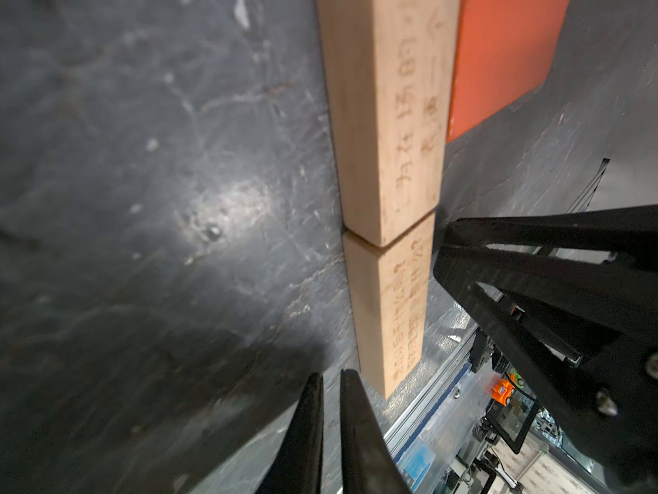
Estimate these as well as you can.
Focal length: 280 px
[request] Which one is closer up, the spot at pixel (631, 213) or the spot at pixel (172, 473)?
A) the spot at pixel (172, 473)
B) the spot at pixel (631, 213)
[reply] A)
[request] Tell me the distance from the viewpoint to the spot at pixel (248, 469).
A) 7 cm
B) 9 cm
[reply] B)
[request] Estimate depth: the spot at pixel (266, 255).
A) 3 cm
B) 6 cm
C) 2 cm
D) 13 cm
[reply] B)
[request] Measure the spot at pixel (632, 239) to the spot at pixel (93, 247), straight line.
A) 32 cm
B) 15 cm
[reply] B)
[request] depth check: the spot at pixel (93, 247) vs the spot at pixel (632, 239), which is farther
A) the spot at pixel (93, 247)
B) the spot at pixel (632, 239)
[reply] B)
